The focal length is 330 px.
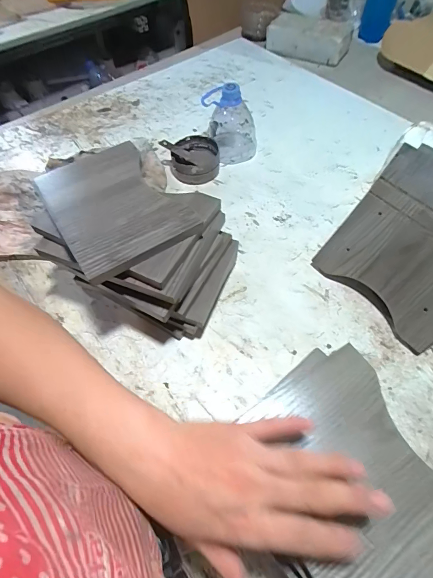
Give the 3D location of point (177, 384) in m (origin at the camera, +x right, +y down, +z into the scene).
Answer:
(-0.050, 0.123, 0.425)

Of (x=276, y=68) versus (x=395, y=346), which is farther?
(x=276, y=68)

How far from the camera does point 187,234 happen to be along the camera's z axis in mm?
388

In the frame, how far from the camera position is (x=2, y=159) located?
704mm

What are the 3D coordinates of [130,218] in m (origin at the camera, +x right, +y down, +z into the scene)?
(-0.103, -0.084, 0.392)

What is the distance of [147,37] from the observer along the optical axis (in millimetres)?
1592

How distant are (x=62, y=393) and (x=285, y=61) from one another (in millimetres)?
979

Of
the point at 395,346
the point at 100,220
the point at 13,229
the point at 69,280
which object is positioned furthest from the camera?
the point at 13,229

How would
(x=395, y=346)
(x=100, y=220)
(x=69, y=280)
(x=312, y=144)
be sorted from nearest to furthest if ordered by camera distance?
(x=100, y=220) → (x=395, y=346) → (x=69, y=280) → (x=312, y=144)

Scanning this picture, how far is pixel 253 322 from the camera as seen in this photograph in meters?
0.471

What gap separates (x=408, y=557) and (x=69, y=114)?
96.2cm

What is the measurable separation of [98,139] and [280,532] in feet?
2.565

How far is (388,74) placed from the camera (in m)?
0.865

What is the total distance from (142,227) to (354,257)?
304mm

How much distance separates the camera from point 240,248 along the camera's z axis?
0.539m

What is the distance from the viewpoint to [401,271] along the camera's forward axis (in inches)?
17.47

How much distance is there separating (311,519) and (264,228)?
443 mm

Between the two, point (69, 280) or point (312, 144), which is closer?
point (69, 280)

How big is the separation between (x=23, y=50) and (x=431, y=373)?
2.281m

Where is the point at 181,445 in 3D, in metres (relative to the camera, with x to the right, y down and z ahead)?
(-0.025, 0.110, 0.231)

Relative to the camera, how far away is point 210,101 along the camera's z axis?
23.70 inches

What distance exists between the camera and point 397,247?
1.468 feet
